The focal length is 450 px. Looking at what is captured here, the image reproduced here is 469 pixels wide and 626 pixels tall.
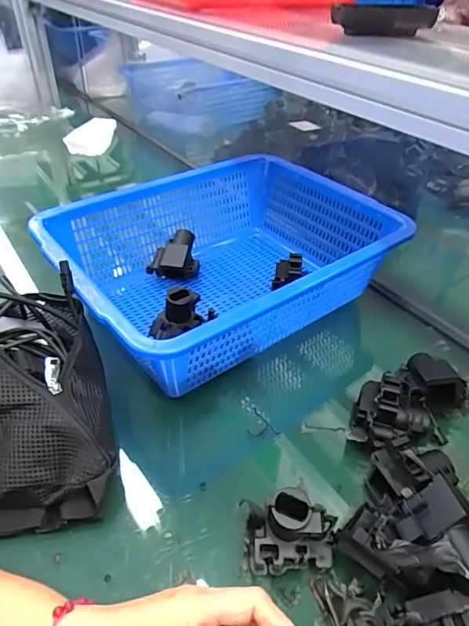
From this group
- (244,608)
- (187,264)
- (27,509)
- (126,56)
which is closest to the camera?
(244,608)

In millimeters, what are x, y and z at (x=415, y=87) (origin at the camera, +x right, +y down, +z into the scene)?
(149, -186, 373)

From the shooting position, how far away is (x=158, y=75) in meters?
1.308

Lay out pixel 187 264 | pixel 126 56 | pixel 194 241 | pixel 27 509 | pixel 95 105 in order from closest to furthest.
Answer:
pixel 27 509 < pixel 187 264 < pixel 194 241 < pixel 126 56 < pixel 95 105

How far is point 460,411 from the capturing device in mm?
479

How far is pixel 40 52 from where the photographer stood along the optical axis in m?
1.661

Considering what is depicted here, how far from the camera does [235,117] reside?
1.229 metres

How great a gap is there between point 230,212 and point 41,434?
0.467 m

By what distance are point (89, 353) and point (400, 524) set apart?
30.8cm

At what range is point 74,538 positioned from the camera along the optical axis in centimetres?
38.1

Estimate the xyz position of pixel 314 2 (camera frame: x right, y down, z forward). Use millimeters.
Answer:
(125, -489, 713)

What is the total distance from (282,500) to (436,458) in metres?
0.165

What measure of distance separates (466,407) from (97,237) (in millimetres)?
502

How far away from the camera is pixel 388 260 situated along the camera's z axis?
3.014ft

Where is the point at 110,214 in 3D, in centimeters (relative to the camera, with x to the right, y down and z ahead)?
(-17.1, -13.5, 62.1)

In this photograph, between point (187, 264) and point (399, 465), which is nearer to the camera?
point (399, 465)

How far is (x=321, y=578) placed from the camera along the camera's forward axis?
35.6 cm

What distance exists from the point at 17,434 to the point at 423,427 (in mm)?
370

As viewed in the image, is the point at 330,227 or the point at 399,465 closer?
the point at 399,465

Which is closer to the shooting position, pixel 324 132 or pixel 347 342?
pixel 347 342

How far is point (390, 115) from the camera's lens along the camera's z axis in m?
0.398

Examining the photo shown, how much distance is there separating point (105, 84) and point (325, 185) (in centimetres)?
118.8

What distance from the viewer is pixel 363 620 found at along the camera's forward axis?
328 millimetres
